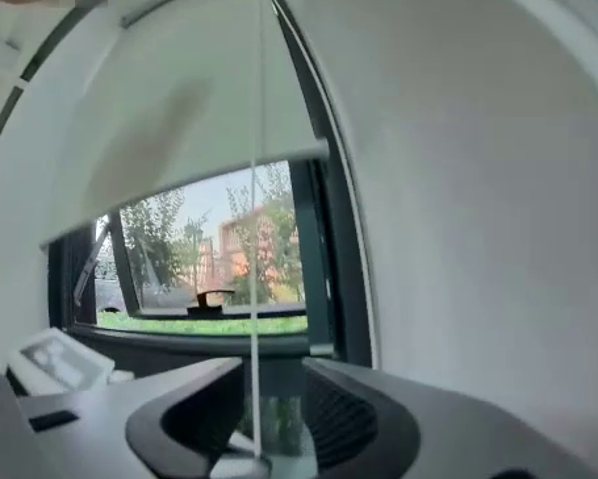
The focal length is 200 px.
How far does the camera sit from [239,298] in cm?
51.0

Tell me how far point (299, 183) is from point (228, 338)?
25.9 centimetres

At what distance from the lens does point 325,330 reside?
0.25 meters

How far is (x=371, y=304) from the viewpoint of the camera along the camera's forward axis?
0.696 ft

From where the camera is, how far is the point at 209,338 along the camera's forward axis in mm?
270

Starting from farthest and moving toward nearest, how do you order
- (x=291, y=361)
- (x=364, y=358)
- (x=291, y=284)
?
1. (x=291, y=284)
2. (x=291, y=361)
3. (x=364, y=358)

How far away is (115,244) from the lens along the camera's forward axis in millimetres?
525

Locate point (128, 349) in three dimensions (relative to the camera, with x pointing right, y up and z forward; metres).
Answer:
(-0.345, -0.219, 0.279)

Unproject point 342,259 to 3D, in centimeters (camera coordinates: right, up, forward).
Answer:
(5.1, -2.3, 23.0)

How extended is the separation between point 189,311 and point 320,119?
1.894 feet

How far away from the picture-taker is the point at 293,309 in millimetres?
483

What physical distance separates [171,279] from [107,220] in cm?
34.3

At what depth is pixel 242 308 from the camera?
0.50m

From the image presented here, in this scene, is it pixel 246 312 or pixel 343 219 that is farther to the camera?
pixel 246 312

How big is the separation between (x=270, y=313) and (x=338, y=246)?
33.2cm

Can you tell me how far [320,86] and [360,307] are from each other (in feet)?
1.07

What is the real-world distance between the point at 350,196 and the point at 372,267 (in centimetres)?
8.9

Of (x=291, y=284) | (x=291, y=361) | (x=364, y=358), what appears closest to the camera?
(x=364, y=358)

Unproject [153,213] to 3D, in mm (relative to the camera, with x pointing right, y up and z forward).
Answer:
(-460, 92, 535)

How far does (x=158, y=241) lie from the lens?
0.54 meters

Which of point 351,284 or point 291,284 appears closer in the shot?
point 351,284

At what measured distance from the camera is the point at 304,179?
29.2 centimetres

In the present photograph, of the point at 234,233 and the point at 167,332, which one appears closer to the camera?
the point at 167,332
